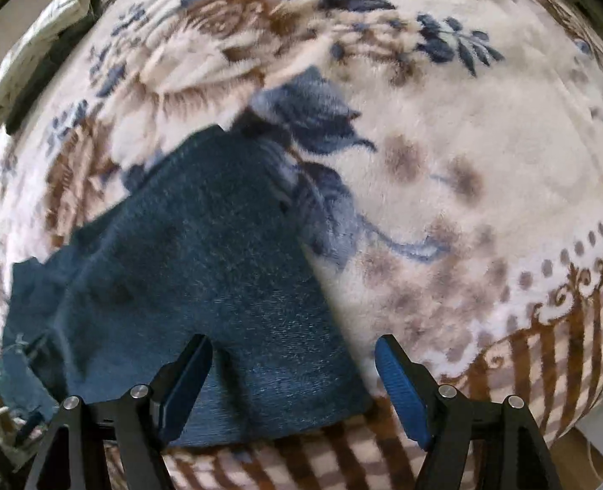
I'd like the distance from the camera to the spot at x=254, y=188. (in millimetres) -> approximately 110 millimetres
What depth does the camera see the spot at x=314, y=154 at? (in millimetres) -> approximately 111 millimetres
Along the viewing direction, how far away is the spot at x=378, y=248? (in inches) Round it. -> approximately 4 inches
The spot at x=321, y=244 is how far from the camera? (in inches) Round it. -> approximately 4 inches
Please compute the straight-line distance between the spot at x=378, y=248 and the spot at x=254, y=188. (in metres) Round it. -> approximately 0.06 metres
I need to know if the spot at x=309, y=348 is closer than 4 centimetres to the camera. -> no
